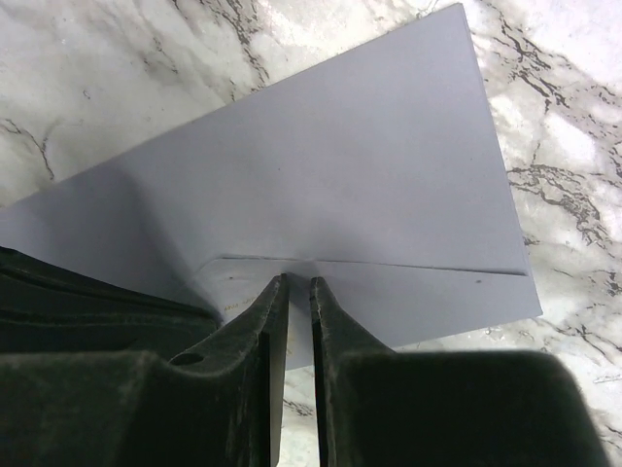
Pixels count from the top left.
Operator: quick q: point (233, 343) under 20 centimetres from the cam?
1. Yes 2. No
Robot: 1.
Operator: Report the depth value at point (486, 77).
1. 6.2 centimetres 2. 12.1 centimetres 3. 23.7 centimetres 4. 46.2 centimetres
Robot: 2.
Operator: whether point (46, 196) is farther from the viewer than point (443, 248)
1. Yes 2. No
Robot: 1.
